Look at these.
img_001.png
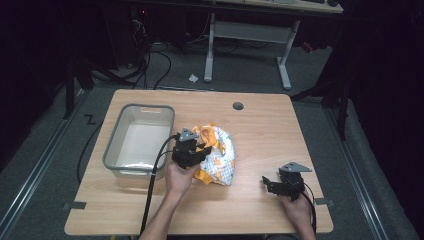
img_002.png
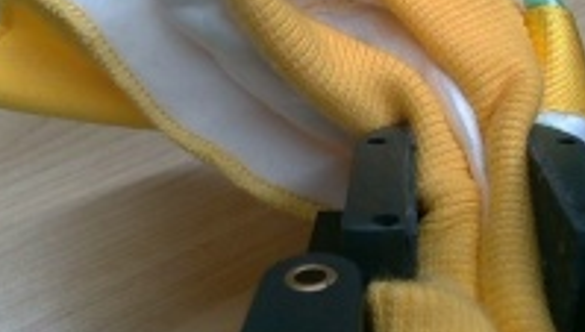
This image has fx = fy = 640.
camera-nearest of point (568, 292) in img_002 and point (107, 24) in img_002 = point (568, 292) in img_002
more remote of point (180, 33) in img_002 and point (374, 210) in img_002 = point (180, 33) in img_002
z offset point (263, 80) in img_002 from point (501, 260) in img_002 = 0.034m
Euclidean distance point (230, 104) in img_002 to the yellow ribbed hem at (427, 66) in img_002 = 0.040m
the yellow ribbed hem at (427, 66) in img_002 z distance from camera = 0.118m
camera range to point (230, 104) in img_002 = 0.130m
